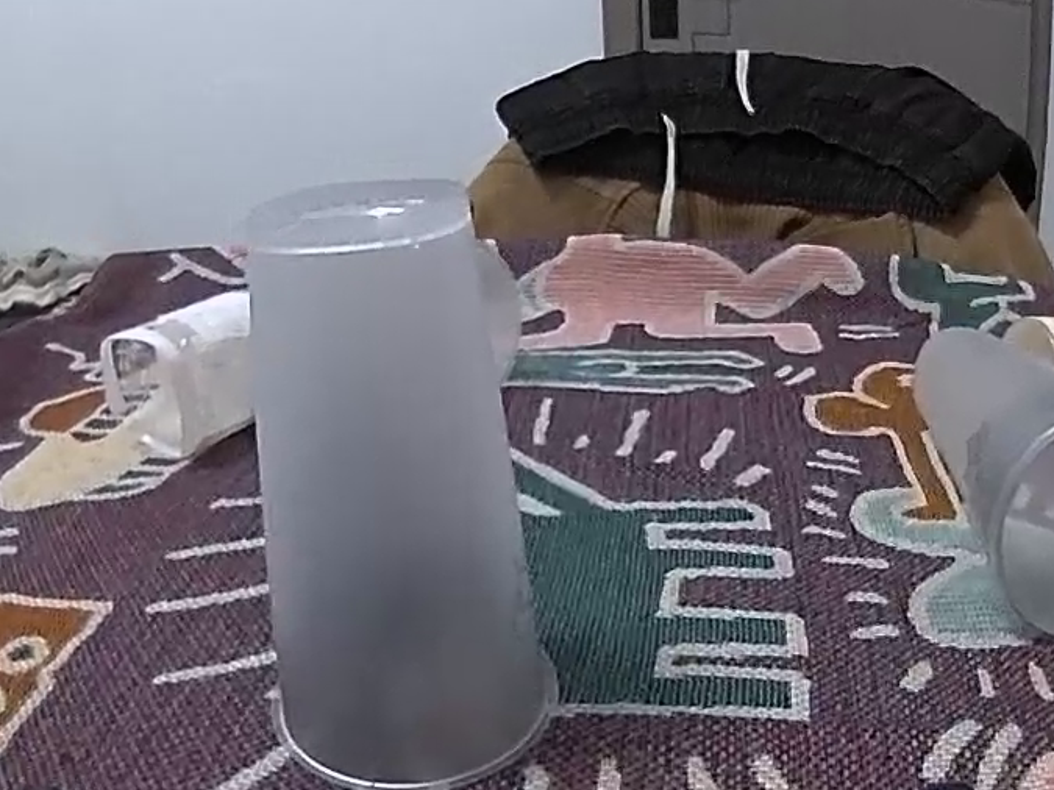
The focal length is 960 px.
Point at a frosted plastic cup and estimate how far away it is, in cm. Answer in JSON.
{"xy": [409, 659], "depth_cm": 24.8}
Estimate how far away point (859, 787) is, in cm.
24.6
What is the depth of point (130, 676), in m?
0.304
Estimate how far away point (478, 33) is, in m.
1.712
